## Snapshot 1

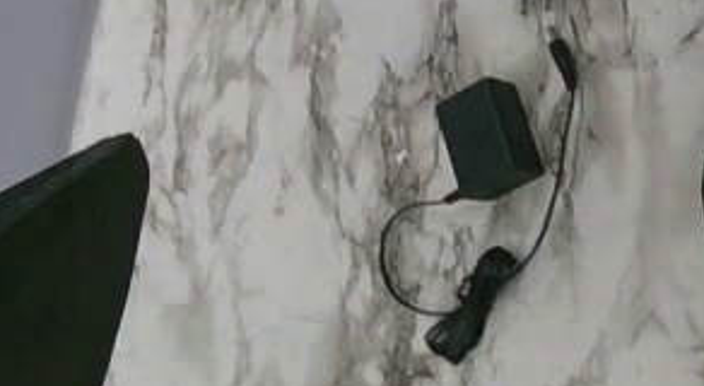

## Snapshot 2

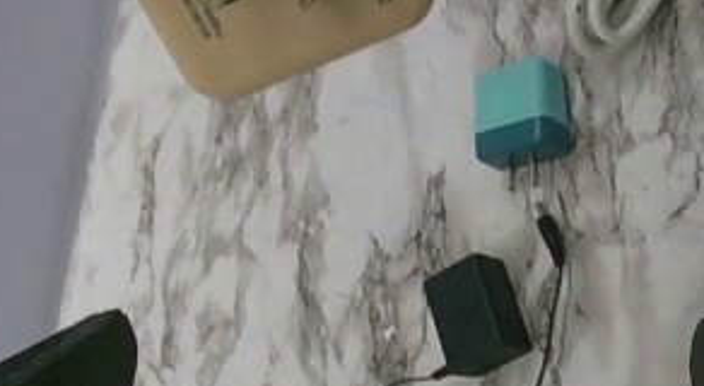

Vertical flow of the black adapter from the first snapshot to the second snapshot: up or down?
down
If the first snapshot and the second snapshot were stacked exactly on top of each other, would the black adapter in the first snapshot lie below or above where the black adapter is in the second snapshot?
above
